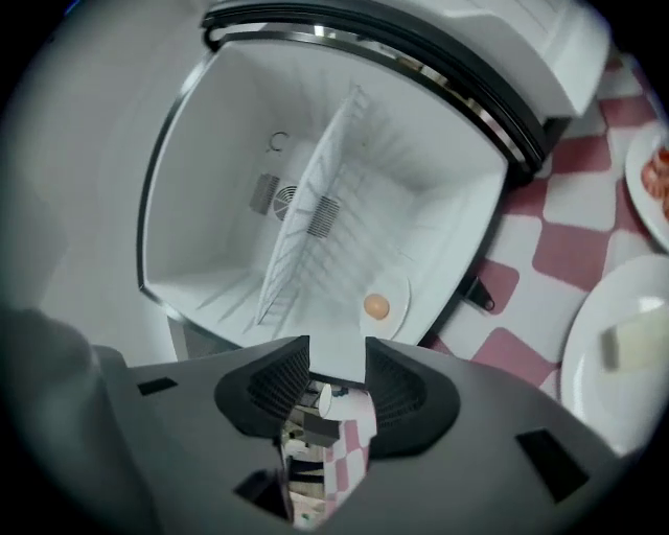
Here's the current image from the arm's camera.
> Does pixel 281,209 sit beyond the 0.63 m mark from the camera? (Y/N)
N
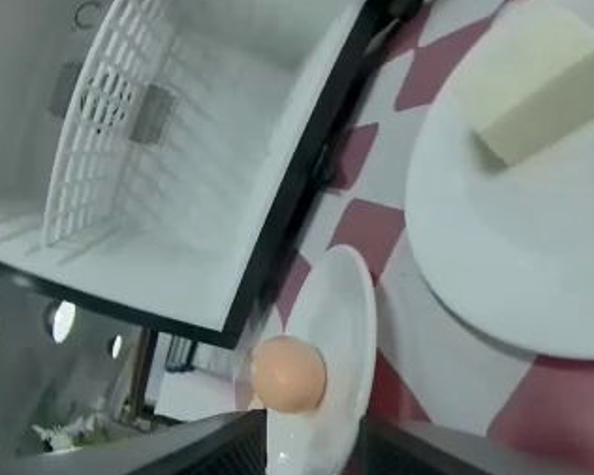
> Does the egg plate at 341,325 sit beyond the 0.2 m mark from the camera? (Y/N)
N
